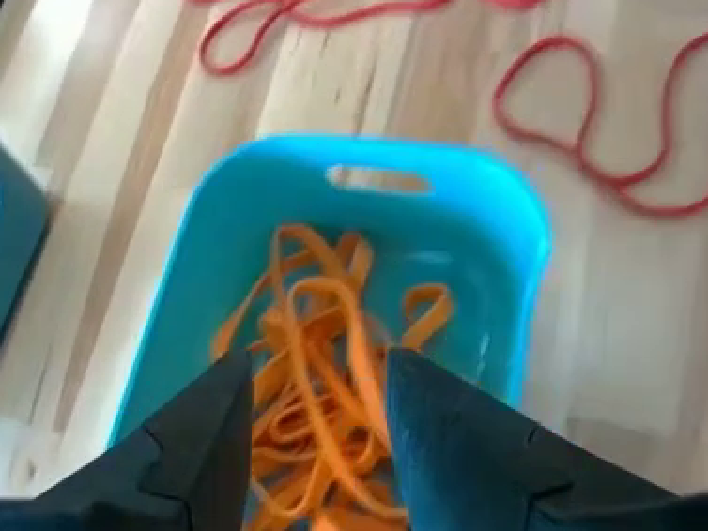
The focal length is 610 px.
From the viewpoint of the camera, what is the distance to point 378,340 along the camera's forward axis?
0.205 m

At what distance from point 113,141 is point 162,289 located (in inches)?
5.33

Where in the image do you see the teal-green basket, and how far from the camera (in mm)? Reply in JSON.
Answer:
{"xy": [494, 233], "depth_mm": 191}

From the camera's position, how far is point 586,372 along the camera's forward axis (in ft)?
0.666

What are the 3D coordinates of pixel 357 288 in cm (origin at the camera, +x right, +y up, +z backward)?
(0.1, -0.8, -21.0)

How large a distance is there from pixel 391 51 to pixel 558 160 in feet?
0.276

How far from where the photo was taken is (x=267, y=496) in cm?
18.5

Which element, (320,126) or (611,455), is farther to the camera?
(320,126)

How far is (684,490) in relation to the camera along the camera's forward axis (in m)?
0.187

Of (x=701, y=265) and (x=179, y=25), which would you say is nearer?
(x=701, y=265)

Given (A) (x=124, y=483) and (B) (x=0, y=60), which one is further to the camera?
(B) (x=0, y=60)

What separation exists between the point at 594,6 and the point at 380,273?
13.6cm

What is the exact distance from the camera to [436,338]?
20.8 centimetres

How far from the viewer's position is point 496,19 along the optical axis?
10.11 inches

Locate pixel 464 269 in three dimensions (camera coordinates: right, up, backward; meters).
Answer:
(0.037, -0.001, -0.215)

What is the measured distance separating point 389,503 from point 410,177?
99mm

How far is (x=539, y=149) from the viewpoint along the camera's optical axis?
0.234 m

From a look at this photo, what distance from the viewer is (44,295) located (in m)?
0.253
